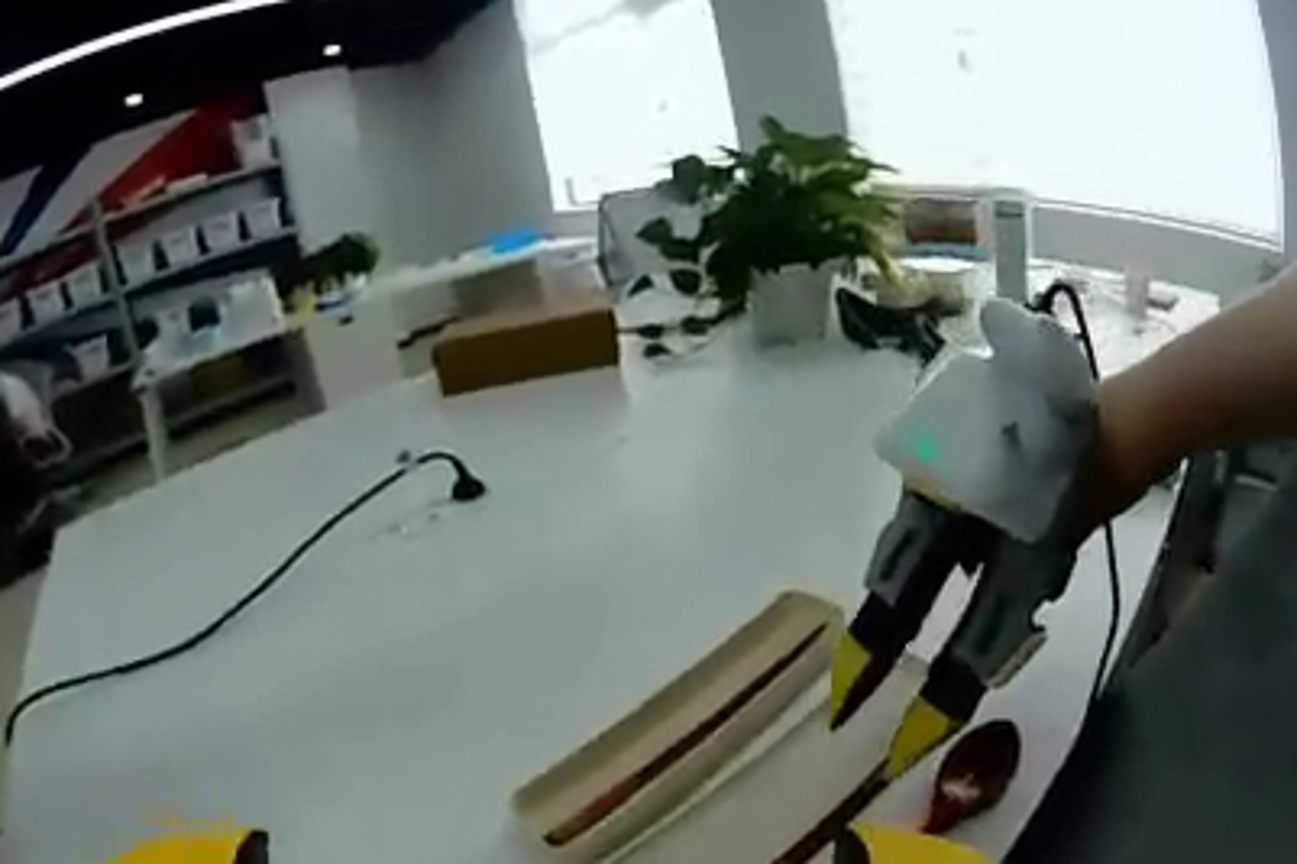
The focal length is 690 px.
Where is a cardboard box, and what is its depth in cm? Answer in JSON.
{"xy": [557, 338], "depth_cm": 107.2}
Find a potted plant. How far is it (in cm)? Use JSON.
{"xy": [787, 208], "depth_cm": 94.8}
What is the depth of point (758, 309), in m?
1.066
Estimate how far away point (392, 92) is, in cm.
515.2
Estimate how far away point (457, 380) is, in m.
1.098
